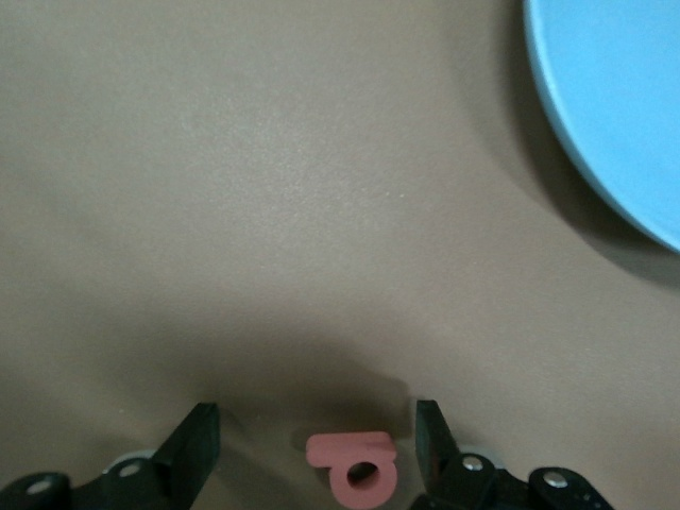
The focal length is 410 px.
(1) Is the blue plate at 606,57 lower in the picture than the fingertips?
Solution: no
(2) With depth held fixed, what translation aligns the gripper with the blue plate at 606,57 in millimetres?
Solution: right by 114 mm, up by 142 mm
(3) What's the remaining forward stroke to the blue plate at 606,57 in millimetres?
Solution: 9 mm
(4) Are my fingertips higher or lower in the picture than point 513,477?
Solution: higher
